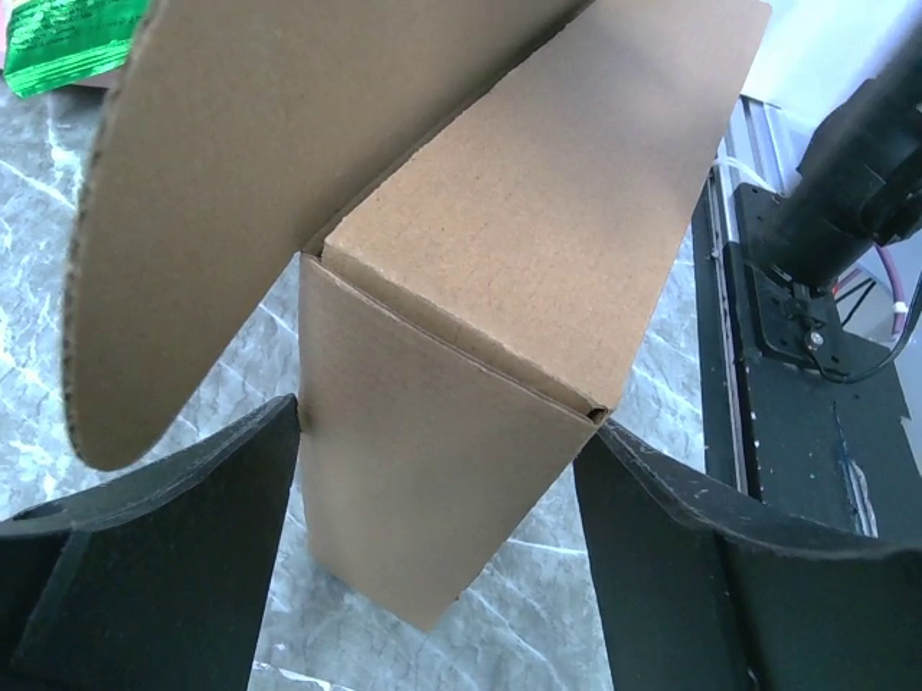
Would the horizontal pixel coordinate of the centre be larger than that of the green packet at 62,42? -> yes
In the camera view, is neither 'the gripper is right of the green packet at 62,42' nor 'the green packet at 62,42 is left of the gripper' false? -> yes
